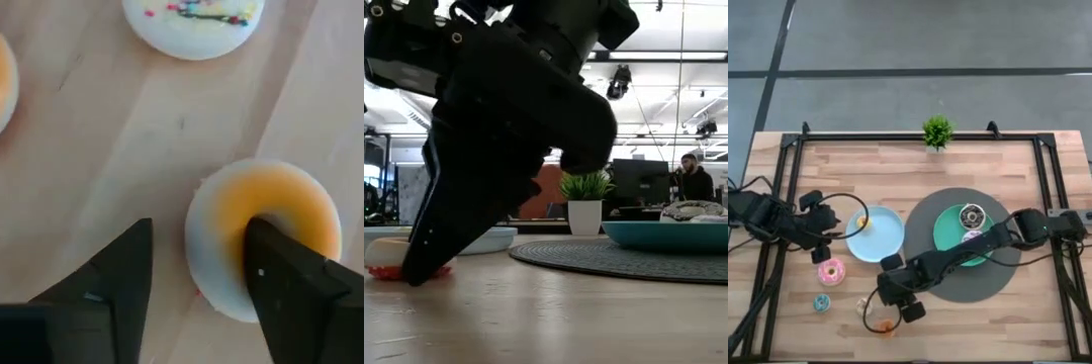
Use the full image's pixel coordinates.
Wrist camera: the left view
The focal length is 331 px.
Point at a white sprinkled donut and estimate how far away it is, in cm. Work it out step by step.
Position in the image: (194, 20)
Edge pixels: (133, 30), (253, 30)
Apparent size = 253 − 133 = 120 px
Real size ≈ 3.8 cm
Distance from the camera = focal length × real size / apparent size = 331 × 3.8 / 120 = 10.5 cm
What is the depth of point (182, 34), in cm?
10.3
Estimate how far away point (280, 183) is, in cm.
8.9
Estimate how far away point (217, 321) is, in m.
0.099
